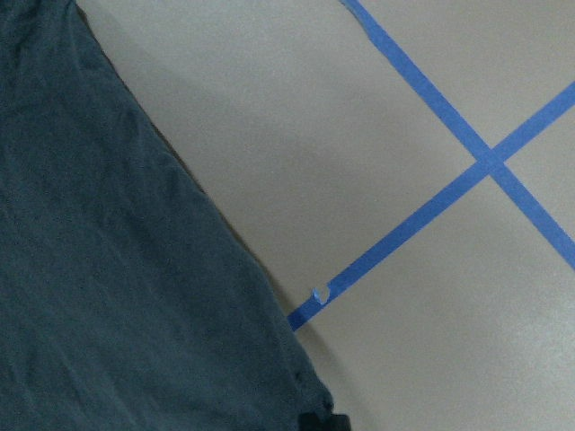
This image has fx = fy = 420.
Relative to the camera, pixel (15, 164) sits at a depth of 28 cm.
The camera sees pixel (331, 206) at a depth of 25 cm.
The range from the camera to pixel (372, 112) is 25 cm.
The estimated depth of pixel (174, 48) from the camera is 27 cm.
Pixel (331, 206) lies at a distance from pixel (131, 22) of about 18 cm.
The z-distance from the camera to pixel (131, 22) is 27 cm.
The estimated distance from pixel (174, 48) to pixel (15, 164) is 13 cm.
